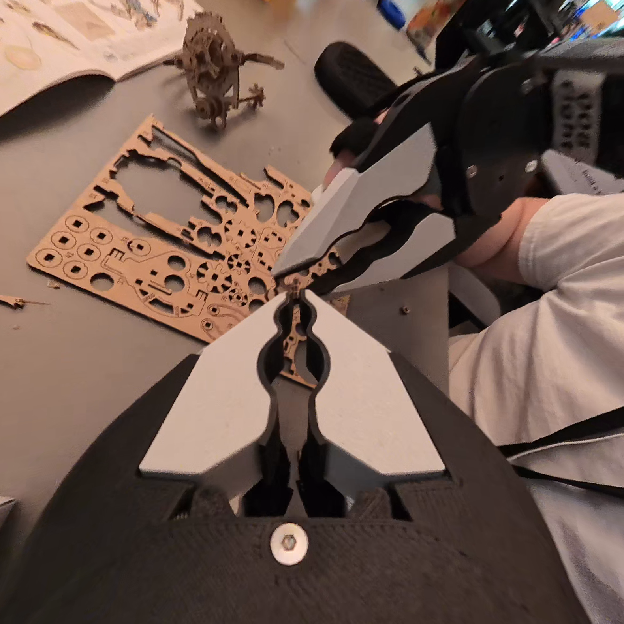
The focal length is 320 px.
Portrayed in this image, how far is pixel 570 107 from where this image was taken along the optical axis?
0.515ft

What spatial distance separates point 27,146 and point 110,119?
0.06 metres

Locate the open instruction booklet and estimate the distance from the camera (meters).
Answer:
(22, 25), 0.177 meters

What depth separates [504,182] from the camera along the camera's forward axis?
0.18m

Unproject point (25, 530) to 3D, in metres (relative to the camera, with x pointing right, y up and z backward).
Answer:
(-0.109, -0.083, -0.112)

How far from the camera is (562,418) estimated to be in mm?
273

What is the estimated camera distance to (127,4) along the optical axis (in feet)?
0.83

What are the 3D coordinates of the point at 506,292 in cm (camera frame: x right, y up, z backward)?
(48.5, 4.5, -82.2)

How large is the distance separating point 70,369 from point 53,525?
0.11 metres

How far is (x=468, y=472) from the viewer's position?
6.4 centimetres

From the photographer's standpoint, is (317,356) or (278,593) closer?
(278,593)

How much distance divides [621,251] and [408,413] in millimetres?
355

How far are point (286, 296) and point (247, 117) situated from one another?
227mm

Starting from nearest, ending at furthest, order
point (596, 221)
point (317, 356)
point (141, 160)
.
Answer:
1. point (317, 356)
2. point (141, 160)
3. point (596, 221)

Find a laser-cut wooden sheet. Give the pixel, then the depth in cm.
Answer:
[149, 255], 17.9 cm

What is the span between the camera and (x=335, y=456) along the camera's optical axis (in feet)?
0.22

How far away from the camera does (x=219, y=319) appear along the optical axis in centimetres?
18.8

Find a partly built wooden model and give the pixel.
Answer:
[213, 66]

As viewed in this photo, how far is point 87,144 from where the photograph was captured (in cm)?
18.8

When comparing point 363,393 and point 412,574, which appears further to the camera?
point 363,393
